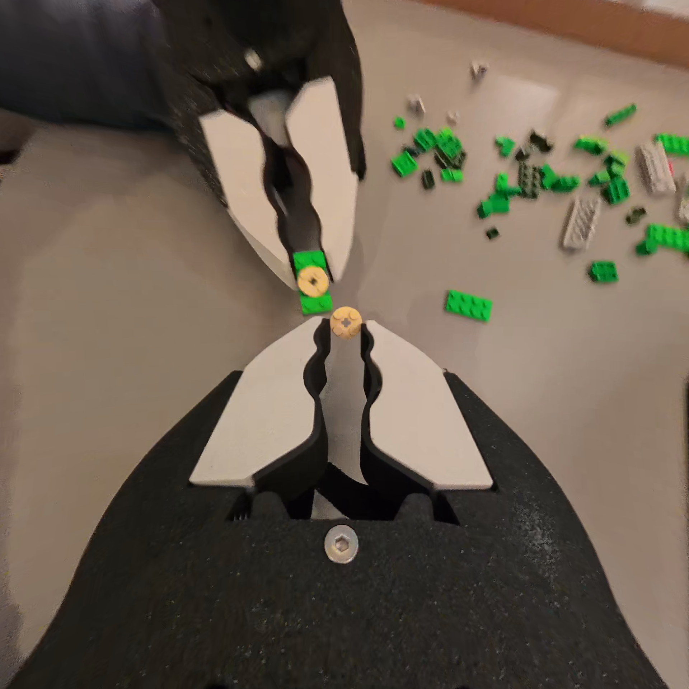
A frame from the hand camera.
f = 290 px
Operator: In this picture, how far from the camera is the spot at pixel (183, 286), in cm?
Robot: It's 21.2 centimetres away.
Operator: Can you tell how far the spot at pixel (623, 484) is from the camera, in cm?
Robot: Its depth is about 19.1 centimetres.
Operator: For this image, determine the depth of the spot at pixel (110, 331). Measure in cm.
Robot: The camera is 20.2 centimetres from the spot at pixel (110, 331).
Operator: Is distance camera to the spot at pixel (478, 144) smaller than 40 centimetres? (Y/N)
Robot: Y.
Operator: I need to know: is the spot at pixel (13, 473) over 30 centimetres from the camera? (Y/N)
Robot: N.
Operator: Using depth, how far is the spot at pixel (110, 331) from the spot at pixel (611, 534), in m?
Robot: Around 0.359 metres.
